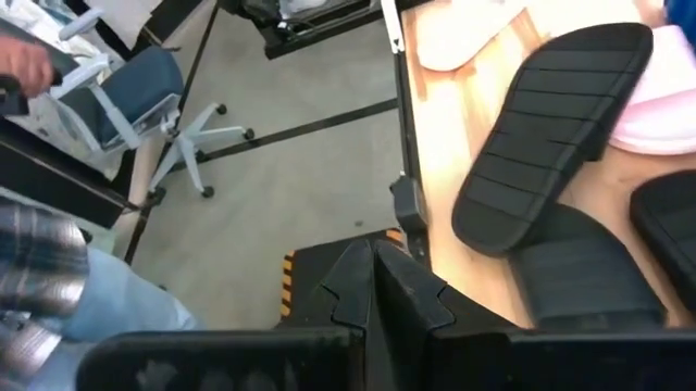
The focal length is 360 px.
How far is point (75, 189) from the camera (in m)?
1.794
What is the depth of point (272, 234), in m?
1.555
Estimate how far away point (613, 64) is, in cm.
31.7
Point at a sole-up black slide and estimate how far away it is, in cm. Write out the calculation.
Pixel: (576, 77)
Opposite edges: (489, 254), (602, 25)
Size in the image = √((602 - 489)² + (254 - 25)²) = 255 px
True size ≈ 25.1 cm
Depth = focal length × true size / size in the image = 360 × 25.1 / 255 = 35.4 cm
